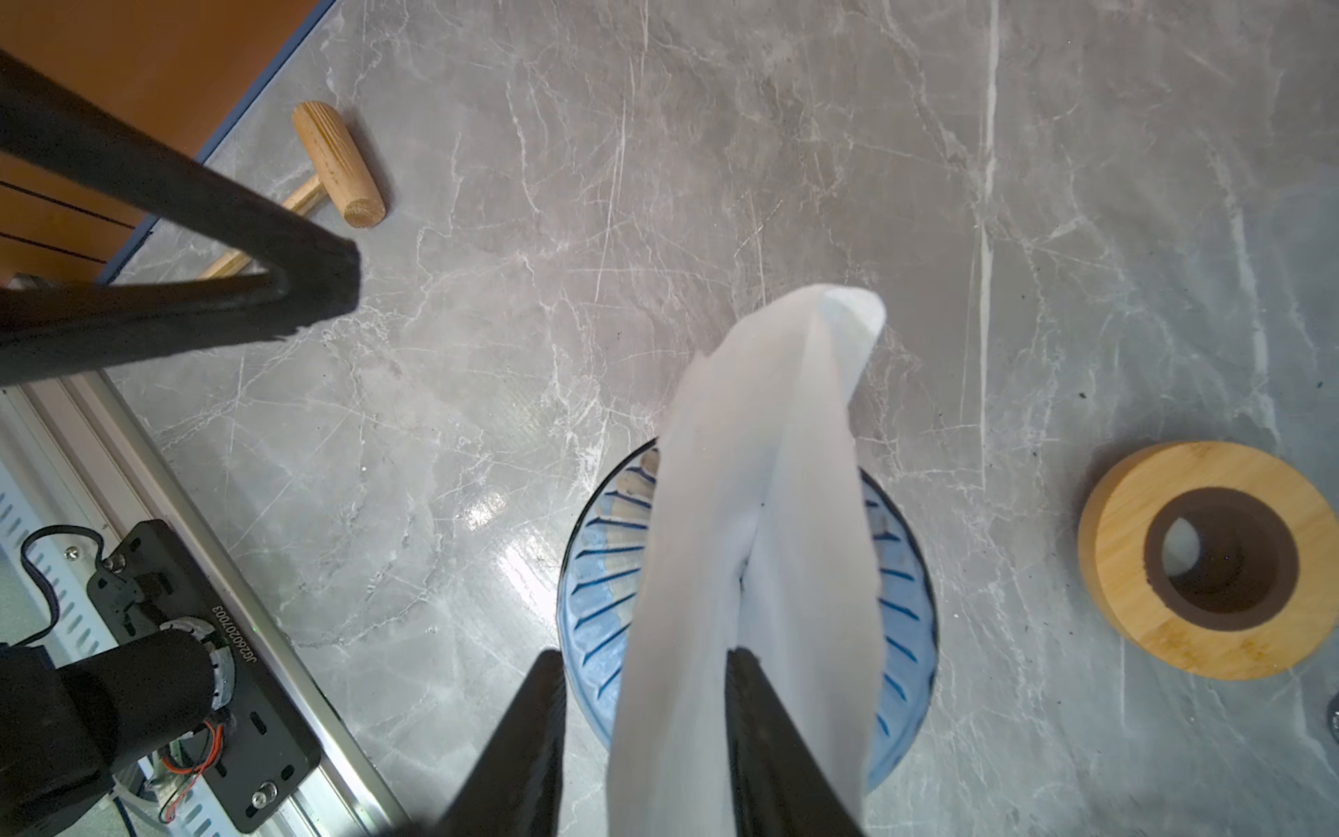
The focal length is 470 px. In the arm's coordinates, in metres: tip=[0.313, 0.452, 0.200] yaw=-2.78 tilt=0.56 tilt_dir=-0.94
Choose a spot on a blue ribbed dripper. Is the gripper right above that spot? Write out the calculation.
Blue ribbed dripper: pixel (602, 579)
Spot straight below the gripper: (700, 520)
Offset right in the image ≈ -0.018 m
Offset up in the image ≈ 0.008 m (measured in the arm's xy plane; from this camera angle, the point appears below the landing spot)
Image right, in the arm's axes = (cos(yaw), sin(yaw)) = (cos(-2.78), sin(-2.78)) = (-0.935, -0.354)
Image up, in the arm's axes = (-sin(yaw), cos(yaw)) = (0.354, -0.935)
Move = offset right * image right + offset up * image up = -0.018 * (-0.935, -0.354) + 0.008 * (0.354, -0.935) = (0.020, -0.001) m
Goal = tip + move = (0.313, 0.452) + (0.020, -0.001) = (0.333, 0.451) m
Length of the move = sqrt(0.020^2 + (-0.001)^2) = 0.02002 m
Lined up (within 0.02 m)? 0.02002 >= 0.02, so no
